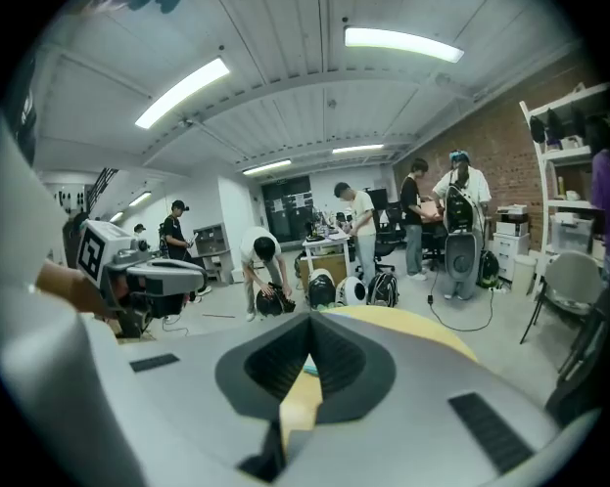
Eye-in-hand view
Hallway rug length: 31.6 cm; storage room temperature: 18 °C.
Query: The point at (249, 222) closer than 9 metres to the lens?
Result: Yes.
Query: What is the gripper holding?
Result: The gripper doesn't appear to be holding anything.
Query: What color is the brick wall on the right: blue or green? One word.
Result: Brown
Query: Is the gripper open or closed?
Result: The gripper looks slightly open, with a narrow gap between its jaws.
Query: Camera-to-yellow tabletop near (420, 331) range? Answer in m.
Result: 0.34 metres.
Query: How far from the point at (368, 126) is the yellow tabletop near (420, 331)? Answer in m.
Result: 3.83 metres.
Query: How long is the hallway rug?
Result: 31.6 cm
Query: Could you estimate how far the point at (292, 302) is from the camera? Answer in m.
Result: 1.63 metres.
